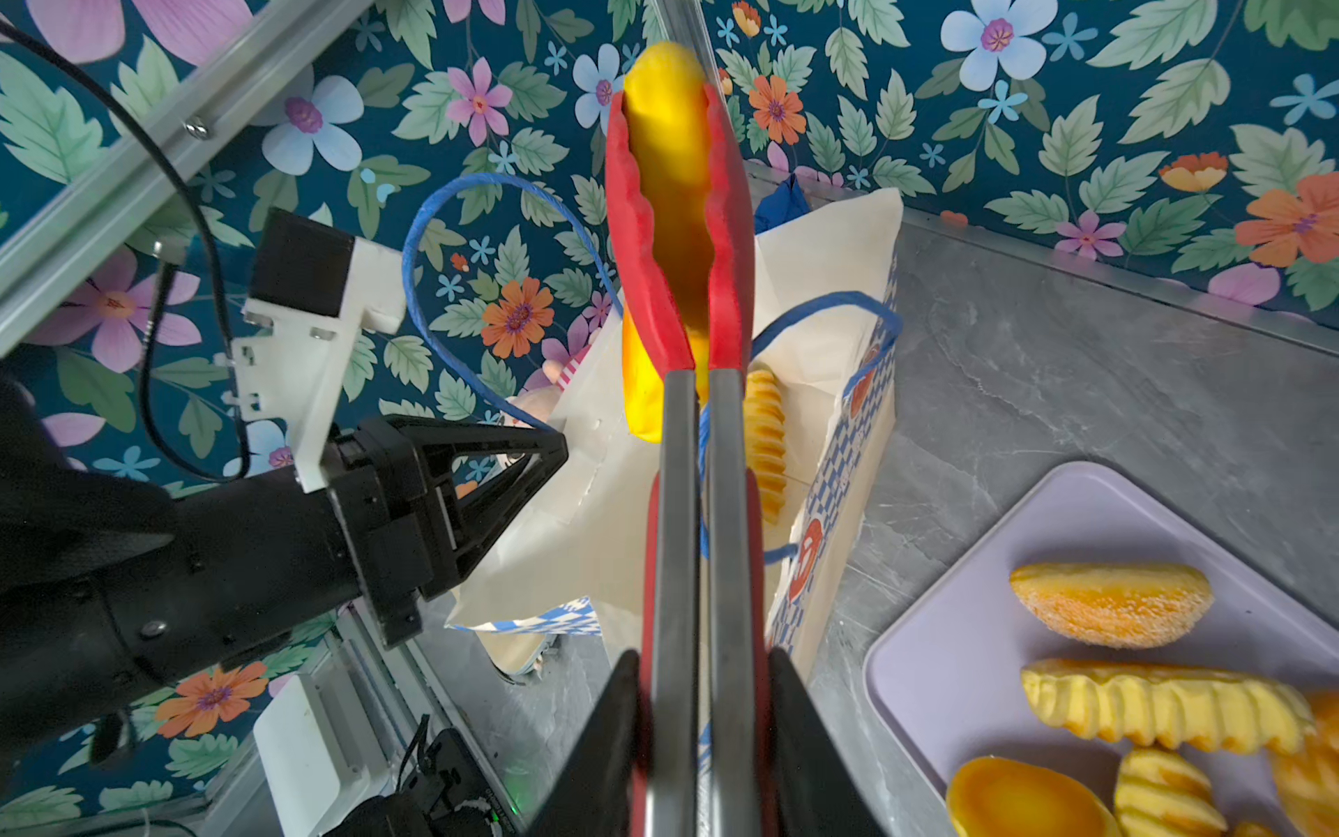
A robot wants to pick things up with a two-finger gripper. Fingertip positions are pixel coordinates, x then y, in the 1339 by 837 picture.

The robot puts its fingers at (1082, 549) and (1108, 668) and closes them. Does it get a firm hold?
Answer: Yes

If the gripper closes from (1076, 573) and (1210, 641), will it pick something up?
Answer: No

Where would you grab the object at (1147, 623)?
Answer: [[1094, 552], [1124, 663]]

